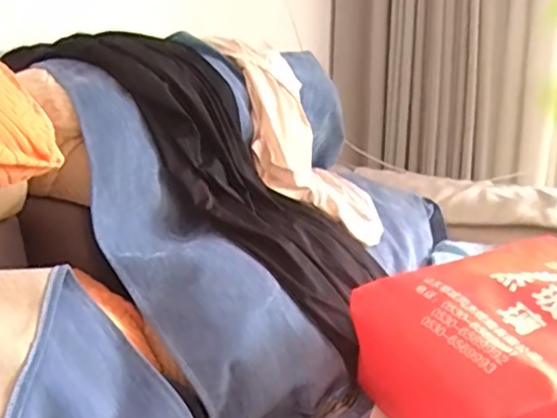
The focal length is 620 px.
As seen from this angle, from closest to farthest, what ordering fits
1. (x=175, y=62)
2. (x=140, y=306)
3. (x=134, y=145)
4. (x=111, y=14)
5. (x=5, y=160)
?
(x=5, y=160) → (x=140, y=306) → (x=134, y=145) → (x=175, y=62) → (x=111, y=14)

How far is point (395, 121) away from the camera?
206.2cm

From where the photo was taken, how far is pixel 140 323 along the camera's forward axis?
0.834 metres

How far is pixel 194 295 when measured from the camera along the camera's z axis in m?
0.805

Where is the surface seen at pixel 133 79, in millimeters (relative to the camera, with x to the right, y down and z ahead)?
(-219, -196, 929)

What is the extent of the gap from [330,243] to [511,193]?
64.8 centimetres

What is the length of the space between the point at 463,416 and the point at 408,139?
1.488 m

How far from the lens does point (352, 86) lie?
2.149 m

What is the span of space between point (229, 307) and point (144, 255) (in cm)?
13.6

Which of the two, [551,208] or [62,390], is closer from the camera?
[62,390]

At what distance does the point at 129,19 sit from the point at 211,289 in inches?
33.06

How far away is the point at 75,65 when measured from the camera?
3.017ft

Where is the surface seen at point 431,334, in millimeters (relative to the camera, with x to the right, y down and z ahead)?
(173, 142, 703)

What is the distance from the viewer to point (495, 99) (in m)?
1.915

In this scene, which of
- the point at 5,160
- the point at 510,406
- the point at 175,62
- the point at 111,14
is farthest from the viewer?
the point at 111,14

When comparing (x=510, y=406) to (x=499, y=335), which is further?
(x=499, y=335)

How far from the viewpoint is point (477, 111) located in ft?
6.366

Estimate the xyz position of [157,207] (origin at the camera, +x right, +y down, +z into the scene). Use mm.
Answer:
(-180, -3, 916)

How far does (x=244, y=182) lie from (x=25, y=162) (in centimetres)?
37.7

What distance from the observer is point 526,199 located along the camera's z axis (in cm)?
140.2

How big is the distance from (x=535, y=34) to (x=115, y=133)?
4.615ft

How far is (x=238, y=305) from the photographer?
81.5cm

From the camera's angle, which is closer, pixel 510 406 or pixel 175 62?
pixel 510 406
